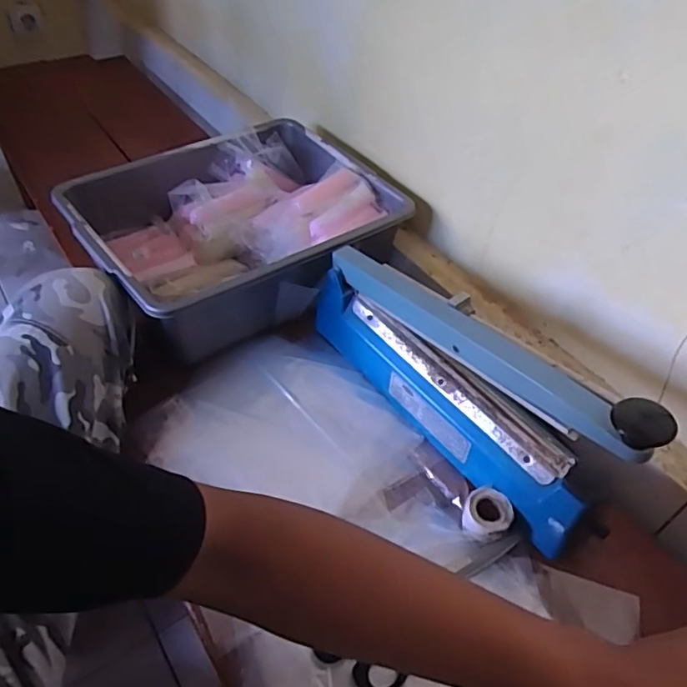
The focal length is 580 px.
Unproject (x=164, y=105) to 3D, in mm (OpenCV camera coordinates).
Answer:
(-376, -500, 1211)

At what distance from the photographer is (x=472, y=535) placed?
578mm

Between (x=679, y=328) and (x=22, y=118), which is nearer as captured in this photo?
(x=679, y=328)

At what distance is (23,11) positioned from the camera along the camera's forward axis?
148.9 cm

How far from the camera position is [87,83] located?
4.086 ft

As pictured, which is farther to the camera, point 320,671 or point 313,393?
point 313,393

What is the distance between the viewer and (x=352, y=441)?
25.45 inches

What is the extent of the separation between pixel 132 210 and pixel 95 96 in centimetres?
56.6

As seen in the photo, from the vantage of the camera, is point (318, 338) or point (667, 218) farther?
point (318, 338)

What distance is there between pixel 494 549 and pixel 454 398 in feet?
0.51

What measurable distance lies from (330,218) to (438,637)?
0.55 meters

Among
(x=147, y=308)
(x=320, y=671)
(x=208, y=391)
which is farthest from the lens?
(x=208, y=391)

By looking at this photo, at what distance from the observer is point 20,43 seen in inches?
59.84

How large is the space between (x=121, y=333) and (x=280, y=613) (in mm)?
382

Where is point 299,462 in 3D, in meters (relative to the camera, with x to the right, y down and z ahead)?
(-0.048, 0.130, 0.630)

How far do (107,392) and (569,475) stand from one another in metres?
0.47

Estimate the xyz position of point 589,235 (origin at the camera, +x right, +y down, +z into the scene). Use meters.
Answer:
(0.268, -0.117, 0.626)

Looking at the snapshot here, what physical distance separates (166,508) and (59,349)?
303mm

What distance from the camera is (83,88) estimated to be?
1.24 metres

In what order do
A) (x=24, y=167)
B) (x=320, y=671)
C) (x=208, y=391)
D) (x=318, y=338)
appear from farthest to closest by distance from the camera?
(x=24, y=167)
(x=318, y=338)
(x=208, y=391)
(x=320, y=671)

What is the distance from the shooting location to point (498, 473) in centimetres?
58.7

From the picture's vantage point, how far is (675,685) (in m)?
0.32

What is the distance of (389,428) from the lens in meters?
0.66
